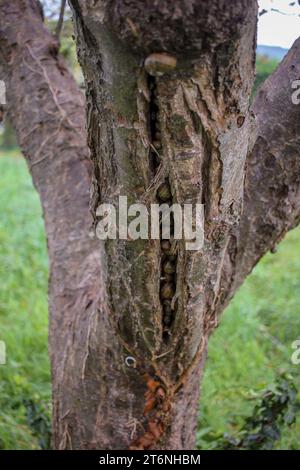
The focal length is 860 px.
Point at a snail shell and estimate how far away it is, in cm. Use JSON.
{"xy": [160, 64], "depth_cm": 93.2}
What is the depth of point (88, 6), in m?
0.94
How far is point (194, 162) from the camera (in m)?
1.04
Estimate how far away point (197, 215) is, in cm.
109.4
